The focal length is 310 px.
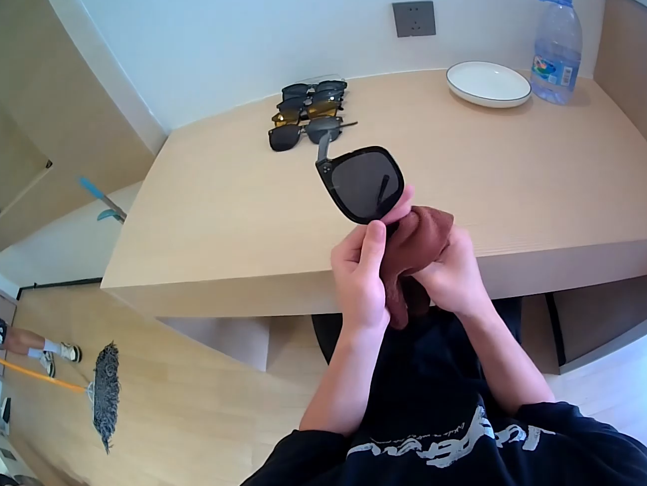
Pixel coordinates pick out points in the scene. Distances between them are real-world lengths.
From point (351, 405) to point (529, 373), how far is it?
22.2cm

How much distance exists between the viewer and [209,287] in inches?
58.53

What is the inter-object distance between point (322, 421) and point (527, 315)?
1092 millimetres

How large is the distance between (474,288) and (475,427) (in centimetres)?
14.3

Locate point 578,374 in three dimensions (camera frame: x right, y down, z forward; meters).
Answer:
(0.866, 0.437, 0.698)

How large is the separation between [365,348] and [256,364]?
88.9cm

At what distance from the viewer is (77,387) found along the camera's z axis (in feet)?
3.77

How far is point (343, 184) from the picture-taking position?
31.5 cm

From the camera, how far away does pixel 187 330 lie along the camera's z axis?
2.697 ft

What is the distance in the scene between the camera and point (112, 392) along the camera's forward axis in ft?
3.80

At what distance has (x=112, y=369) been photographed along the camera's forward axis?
122.7cm

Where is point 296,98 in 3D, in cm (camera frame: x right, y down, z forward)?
(-5.9, -30.5, 59.5)

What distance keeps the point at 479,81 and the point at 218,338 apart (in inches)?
37.33

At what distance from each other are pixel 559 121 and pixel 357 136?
0.41 metres

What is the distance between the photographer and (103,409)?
109.0 cm

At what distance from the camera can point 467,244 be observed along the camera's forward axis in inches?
10.37

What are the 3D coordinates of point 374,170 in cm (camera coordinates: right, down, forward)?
(5.4, -7.7, 31.8)

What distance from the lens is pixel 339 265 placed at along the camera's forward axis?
11.20 inches
